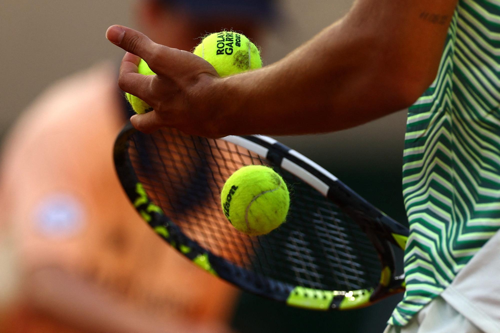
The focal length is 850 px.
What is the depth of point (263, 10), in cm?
107.2
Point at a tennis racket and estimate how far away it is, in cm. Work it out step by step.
Pixel: (282, 257)
Endpoints: (114, 155), (404, 283)
Size in pixels = √((404 − 114)² + (283 − 155)²) = 317 px
Actual size ≈ 33.5 cm
Distance = focal length × actual size / size in pixels = 850 × 33.5 / 317 = 89.8 cm
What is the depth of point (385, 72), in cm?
52.4
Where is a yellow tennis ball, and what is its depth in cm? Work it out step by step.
Pixel: (255, 200)
Endpoints: (243, 167), (267, 232)
Size in pixels = √((267 − 243)² + (232 − 167)²) = 69 px
Actual size ≈ 6.4 cm
Distance = focal length × actual size / size in pixels = 850 × 6.4 / 69 = 78.8 cm
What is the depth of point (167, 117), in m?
0.604
